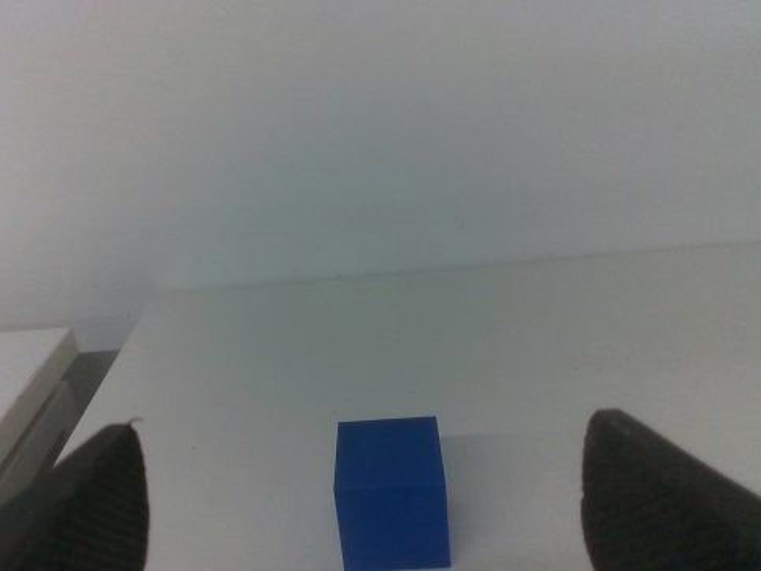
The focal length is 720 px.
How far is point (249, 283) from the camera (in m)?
0.64
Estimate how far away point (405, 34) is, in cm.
54.2
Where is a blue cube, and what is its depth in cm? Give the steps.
Pixel: (390, 489)
Endpoints: (335, 498), (446, 491)
Span in the image = sqrt((446 - 335)**2 + (498 - 491)**2) = 111 px
Real span ~ 4.8 cm
Depth = focal length * real span / span in the image = 720 * 4.8 / 111 = 31.1 cm
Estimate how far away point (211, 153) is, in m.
0.59
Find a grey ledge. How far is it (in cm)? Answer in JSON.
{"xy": [8, 429], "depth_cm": 48.4}
